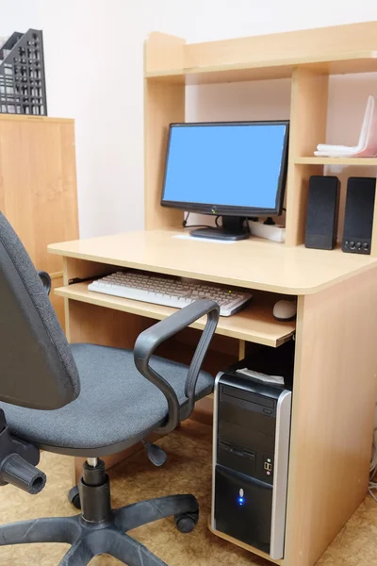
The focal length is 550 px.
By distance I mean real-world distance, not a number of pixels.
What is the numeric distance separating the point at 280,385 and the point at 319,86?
1.01 meters

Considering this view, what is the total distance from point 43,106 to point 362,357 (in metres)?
1.49

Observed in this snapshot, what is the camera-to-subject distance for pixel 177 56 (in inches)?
83.4

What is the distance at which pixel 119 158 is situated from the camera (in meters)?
2.51

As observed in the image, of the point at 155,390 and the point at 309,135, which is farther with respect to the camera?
the point at 309,135

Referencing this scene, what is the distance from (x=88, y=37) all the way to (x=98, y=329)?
4.58ft

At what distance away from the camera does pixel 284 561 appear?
1.47m

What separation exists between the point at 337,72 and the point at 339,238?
0.55 m

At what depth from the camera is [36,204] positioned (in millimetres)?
2039

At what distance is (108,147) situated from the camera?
2537 mm

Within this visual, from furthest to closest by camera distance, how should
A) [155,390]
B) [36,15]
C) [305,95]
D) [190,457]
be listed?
[36,15], [190,457], [305,95], [155,390]

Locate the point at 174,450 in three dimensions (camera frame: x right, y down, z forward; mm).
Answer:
(-54, 657, 2148)

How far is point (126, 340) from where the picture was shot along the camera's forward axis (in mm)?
2070

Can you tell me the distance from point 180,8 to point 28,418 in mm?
1723

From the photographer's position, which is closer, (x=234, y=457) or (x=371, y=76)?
(x=234, y=457)

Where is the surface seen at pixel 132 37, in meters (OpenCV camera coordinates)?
(-0.24, -1.05, 2.34)

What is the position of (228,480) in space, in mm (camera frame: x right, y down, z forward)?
(112, 550, 1524)

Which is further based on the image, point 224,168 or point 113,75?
point 113,75

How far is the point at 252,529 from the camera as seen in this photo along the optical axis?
4.93ft

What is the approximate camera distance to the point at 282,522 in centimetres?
145

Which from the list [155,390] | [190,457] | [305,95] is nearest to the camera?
[155,390]

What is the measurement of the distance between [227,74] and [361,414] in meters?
1.20

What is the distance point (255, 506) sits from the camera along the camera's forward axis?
4.85 feet
